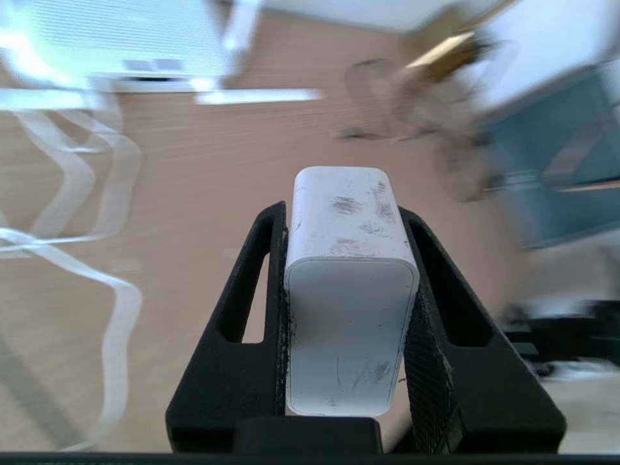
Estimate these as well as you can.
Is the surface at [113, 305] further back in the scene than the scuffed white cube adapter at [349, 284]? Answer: yes
